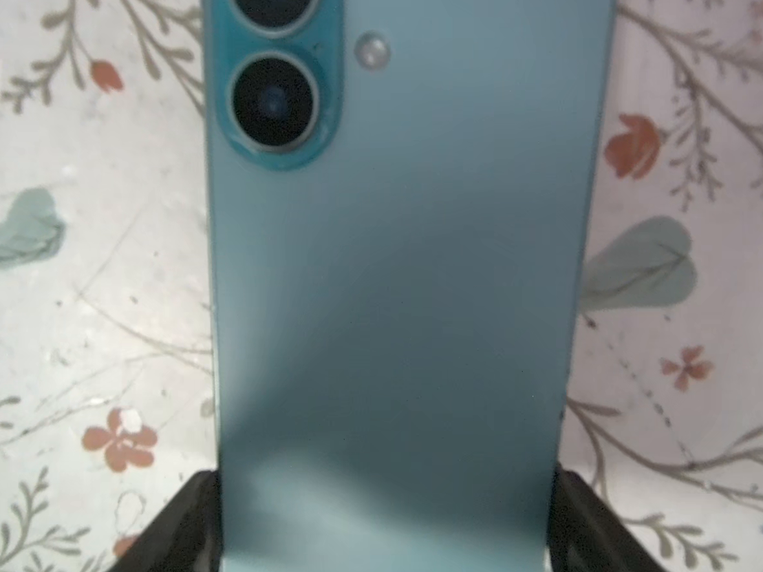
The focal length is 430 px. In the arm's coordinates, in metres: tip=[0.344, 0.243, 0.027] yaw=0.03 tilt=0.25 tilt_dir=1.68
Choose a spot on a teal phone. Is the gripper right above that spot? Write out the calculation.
Teal phone: pixel (410, 30)
Spot straight below the gripper: (382, 485)
Offset right in the image ≈ 0.005 m
Offset up in the image ≈ 0.089 m
Image right, in the arm's axes = (cos(yaw), sin(yaw)) = (cos(0.03), sin(0.03)) = (1.000, 0.030)
Image up, in the arm's axes = (-sin(yaw), cos(yaw)) = (-0.030, 1.000)
Move = offset right × image right + offset up × image up = 0.005 × (1.000, 0.030) + 0.089 × (-0.030, 1.000) = (0.002, 0.089) m
New position = tip + move = (0.344, 0.243) + (0.002, 0.089) = (0.346, 0.332) m
Length of the move = √(0.002² + 0.089²) = 0.089 m
Lined up (within 0.02 m)? 0.089 ≥ 0.02, so no
